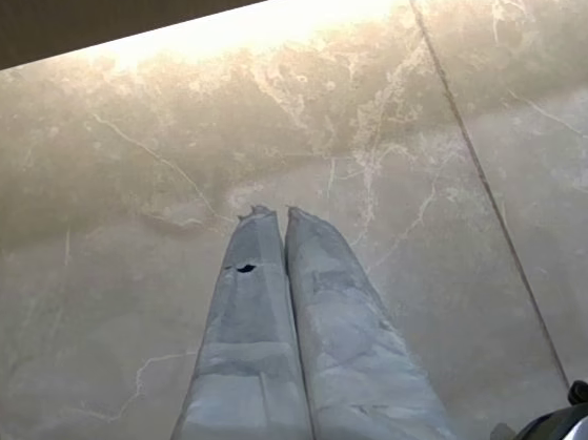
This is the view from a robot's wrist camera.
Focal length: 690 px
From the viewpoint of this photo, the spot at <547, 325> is 70 cm away.
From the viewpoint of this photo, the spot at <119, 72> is 74 cm away.
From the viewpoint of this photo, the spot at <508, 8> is 81 cm away.
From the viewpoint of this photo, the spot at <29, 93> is 73 cm away.
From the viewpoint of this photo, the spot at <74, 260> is 67 cm away.
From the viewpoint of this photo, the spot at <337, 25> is 78 cm away.
